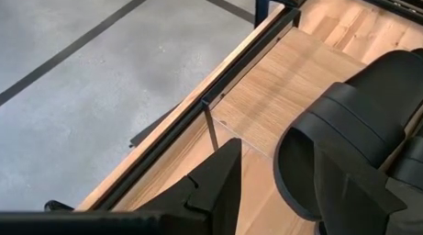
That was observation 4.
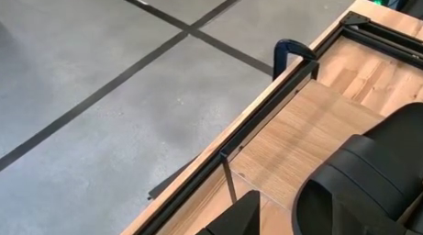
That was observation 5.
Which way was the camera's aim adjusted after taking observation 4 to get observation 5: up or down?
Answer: up
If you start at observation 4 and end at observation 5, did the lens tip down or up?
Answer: up
